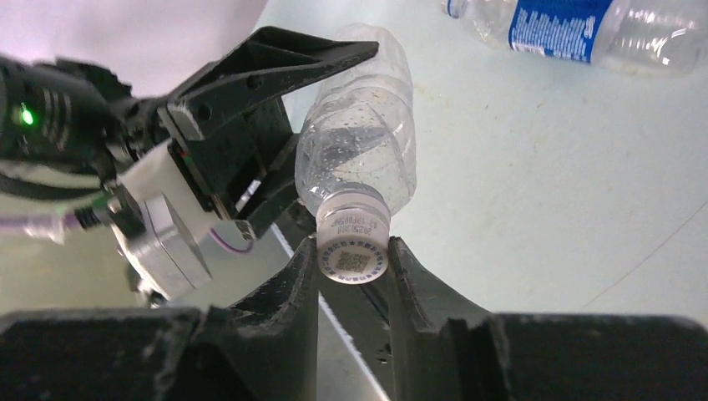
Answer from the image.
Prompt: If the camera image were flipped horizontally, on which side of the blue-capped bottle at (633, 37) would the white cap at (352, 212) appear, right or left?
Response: Right.

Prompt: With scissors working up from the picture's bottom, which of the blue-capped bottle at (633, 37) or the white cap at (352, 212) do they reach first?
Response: The white cap.

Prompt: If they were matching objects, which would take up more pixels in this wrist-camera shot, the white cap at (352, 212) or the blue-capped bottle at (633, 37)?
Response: The white cap.

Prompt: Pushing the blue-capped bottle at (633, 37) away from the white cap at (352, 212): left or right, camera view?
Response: Right.

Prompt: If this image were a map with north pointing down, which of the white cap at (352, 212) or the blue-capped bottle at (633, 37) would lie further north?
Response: The white cap.

